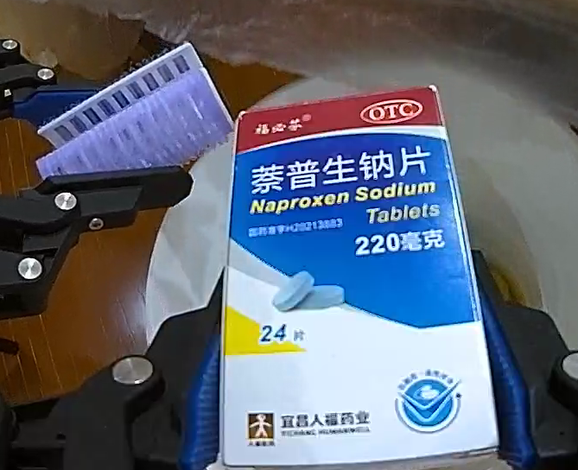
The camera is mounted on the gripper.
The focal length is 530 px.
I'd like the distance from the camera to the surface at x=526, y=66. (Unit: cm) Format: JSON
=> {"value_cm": 13.8}
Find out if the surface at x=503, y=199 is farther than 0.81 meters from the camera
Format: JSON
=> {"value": false}
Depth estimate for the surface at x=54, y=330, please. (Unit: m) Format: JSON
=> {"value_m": 1.340}
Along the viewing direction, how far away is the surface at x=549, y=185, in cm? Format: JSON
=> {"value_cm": 27.5}
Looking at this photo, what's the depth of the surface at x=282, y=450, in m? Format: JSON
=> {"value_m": 0.083}
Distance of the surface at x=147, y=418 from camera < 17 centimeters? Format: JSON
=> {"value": true}
